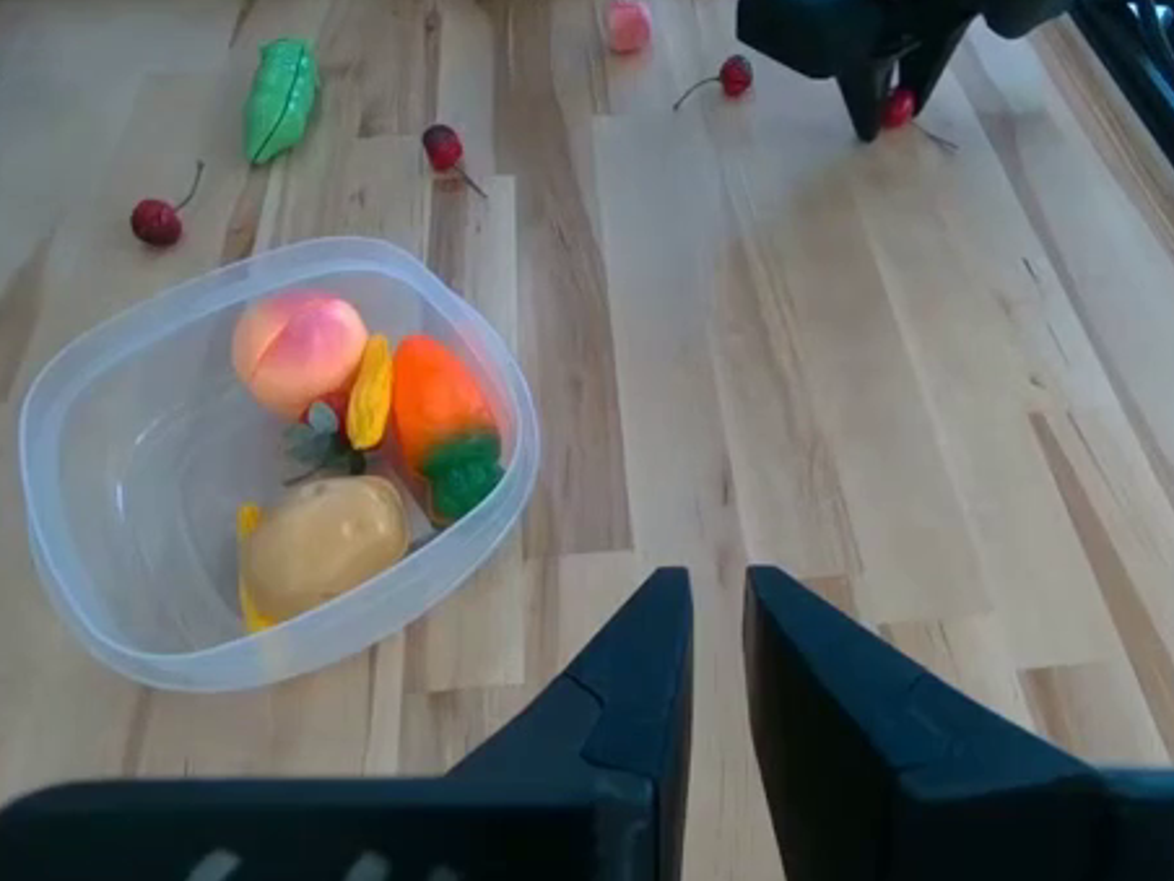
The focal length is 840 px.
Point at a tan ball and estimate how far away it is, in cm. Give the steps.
Location: (328, 539)
Edge pixels: (240, 574), (403, 506)
Size in the image = sqrt((403 - 240)**2 + (574 - 506)**2) = 177 px
Real size ~ 5.8 cm
Depth = focal length * real size / size in the image = 840 * 5.8 / 177 = 27.5 cm
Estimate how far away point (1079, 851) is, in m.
0.04
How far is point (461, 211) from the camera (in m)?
0.44
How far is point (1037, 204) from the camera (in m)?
0.45
